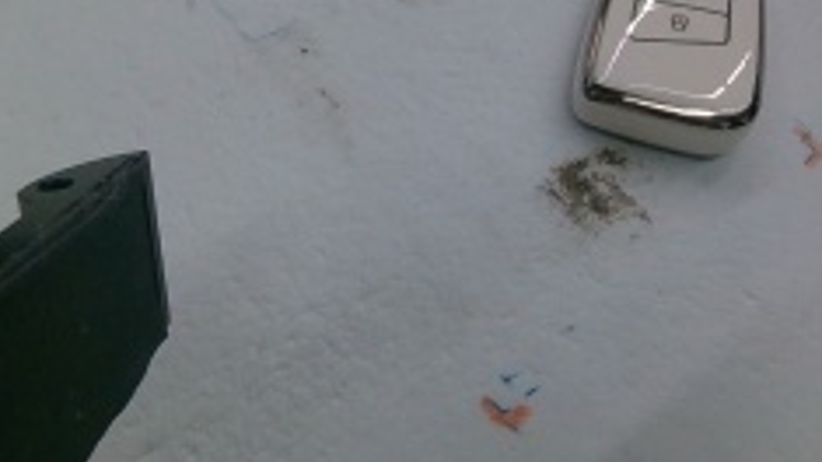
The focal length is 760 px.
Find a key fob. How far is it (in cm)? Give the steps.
Pixel: (666, 89)
Endpoints: (593, 21), (761, 55)
Apparent size = √((761 - 593)² + (55 - 21)²) = 171 px
True size ≈ 3.9 cm
Distance from the camera = focal length · true size / apparent size = 760 · 3.9 / 171 = 17.3 cm
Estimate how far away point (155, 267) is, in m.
0.09
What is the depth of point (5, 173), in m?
0.16
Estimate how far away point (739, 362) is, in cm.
15.0
